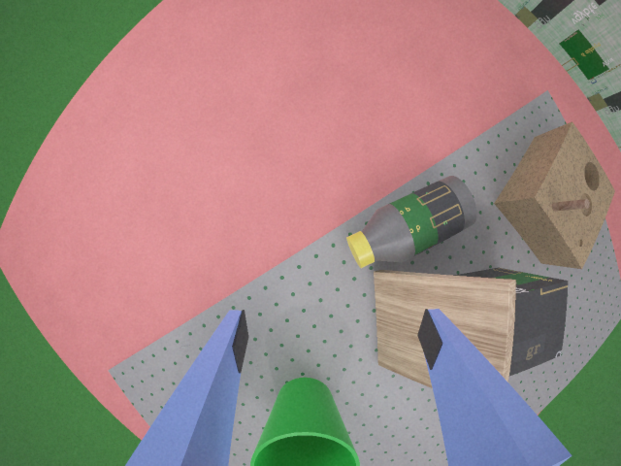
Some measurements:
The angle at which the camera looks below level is 89 deg.
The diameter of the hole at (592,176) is 0.03 m.
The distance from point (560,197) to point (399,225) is 0.17 m.
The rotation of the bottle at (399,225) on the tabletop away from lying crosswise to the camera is 25 deg.
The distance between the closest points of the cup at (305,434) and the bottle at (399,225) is 0.12 m.
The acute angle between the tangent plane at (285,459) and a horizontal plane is 83 deg.
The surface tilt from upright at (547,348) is 90 deg.
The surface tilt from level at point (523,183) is 90 deg.
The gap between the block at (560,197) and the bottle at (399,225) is 0.06 m.
